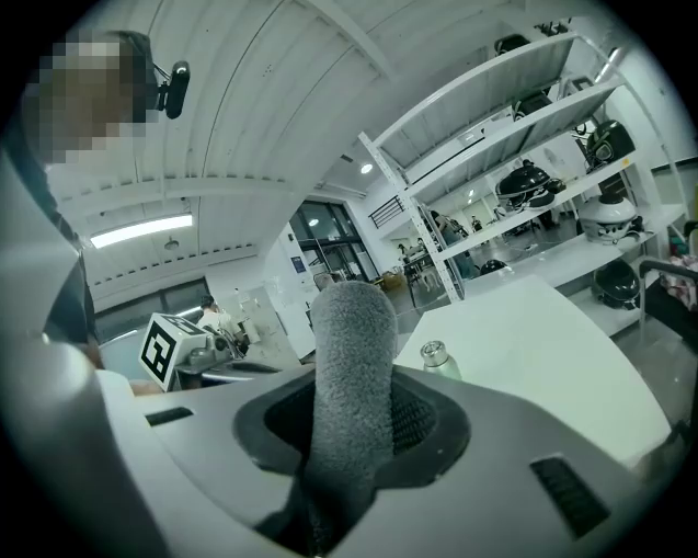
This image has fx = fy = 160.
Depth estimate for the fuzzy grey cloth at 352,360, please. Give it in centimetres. 6.9
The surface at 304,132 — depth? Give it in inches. 59.5
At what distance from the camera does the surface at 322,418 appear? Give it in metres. 0.064
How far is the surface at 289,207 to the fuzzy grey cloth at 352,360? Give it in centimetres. 288.9
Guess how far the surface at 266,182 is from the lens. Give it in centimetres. 195.0
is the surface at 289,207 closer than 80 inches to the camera no
